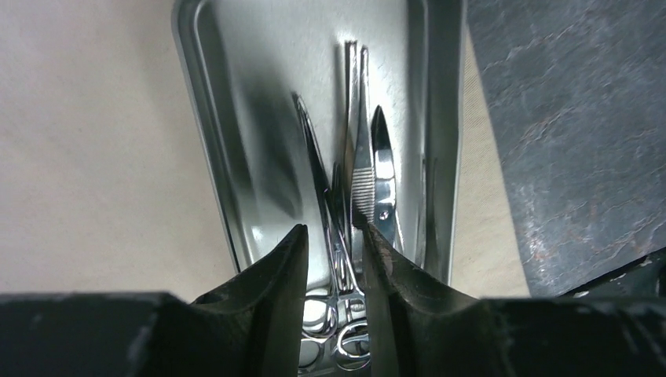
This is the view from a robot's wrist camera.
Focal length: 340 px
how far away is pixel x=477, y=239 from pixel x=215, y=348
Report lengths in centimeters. 16.0 centimeters
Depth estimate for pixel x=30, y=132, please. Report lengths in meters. 0.121 meters
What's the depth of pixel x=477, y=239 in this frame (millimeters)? 178 millimeters
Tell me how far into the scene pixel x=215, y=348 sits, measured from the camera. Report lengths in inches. 1.8 inches
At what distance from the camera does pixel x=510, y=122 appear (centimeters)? 15.9 centimeters
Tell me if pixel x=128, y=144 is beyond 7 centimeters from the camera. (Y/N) Y
